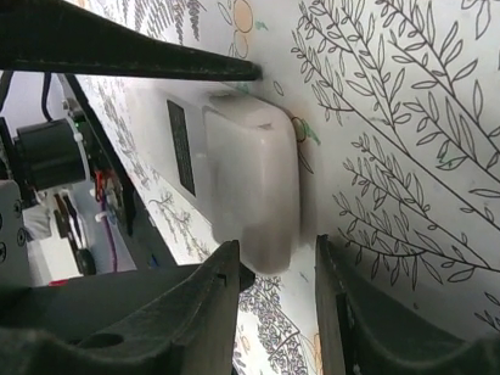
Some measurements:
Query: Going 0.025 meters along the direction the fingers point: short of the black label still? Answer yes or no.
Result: Yes.
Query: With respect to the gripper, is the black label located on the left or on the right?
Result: Left.
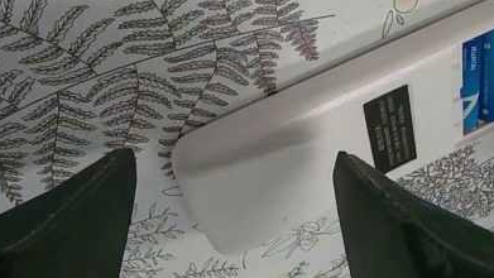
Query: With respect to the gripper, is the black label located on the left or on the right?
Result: Right.
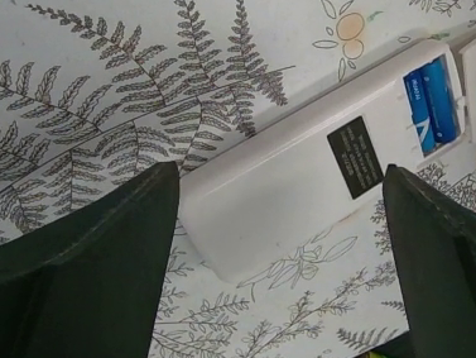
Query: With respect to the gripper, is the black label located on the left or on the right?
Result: Right.
